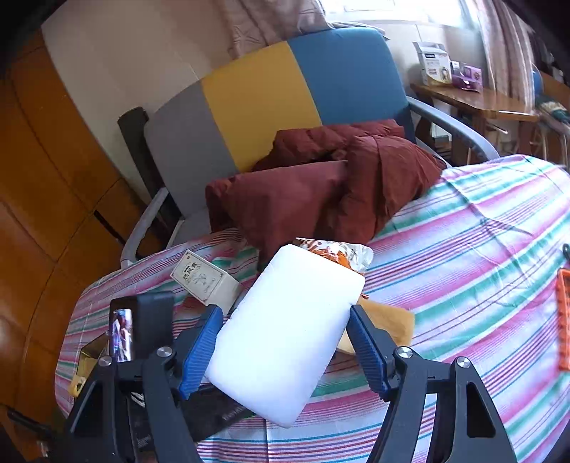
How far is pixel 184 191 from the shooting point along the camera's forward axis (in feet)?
3.141

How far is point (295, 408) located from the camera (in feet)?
0.280

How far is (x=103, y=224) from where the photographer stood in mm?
963

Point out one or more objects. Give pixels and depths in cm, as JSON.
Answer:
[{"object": "white foam block", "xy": [285, 335], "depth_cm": 10.5}]

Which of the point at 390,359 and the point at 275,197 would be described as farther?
the point at 275,197

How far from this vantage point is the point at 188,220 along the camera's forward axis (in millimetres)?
982

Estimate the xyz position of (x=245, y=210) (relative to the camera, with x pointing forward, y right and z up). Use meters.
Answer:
(0.324, -0.059, 0.053)

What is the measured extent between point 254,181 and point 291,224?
100 millimetres

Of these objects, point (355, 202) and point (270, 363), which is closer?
point (270, 363)

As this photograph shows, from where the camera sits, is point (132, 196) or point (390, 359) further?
point (132, 196)

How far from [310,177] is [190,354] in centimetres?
28.5

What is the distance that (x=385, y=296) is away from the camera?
0.242m

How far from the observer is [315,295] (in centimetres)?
11.7

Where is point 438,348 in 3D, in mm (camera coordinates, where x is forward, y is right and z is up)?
(174, 168, -111)

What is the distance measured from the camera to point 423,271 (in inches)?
9.56

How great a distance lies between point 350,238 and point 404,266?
86 mm

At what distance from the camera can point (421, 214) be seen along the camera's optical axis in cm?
29.8

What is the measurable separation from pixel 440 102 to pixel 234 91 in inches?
36.61
